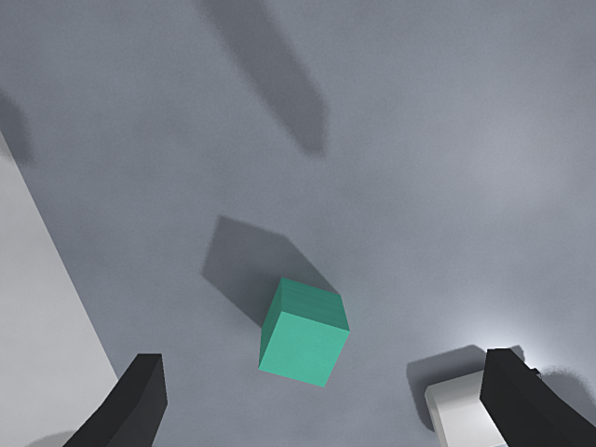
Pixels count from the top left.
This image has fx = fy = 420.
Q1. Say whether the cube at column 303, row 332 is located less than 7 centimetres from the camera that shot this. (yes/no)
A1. no

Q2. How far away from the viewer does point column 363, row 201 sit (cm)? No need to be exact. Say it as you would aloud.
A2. seventeen centimetres

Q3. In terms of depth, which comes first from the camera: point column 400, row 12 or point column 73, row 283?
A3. point column 400, row 12

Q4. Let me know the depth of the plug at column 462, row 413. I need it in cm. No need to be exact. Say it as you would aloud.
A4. nineteen centimetres

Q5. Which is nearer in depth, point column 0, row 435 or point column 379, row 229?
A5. point column 379, row 229

